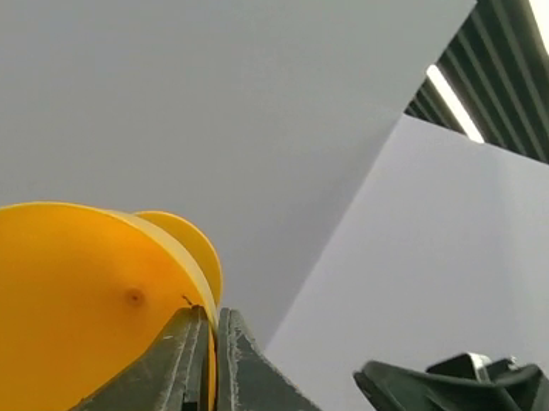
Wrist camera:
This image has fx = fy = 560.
Q: What's the depth to the point at column 65, row 397? A rough figure will do.
A: Around 6 inches
Q: What's the depth to the point at column 19, row 302? A rough figure will do.
A: Around 6 inches
Q: What's the depth to the point at column 336, row 107? A rough figure will do.
A: Around 39 inches
Q: What's the depth to the point at column 385, row 119? A rough figure will do.
A: Around 44 inches
Q: What's the depth to the point at column 501, row 211? A rough figure will do.
A: Around 39 inches
Q: What's the depth to the point at column 292, row 238? A rough figure will do.
A: Around 42 inches
Q: Depth to the point at column 233, row 40, please. A rough figure will do.
A: Around 31 inches
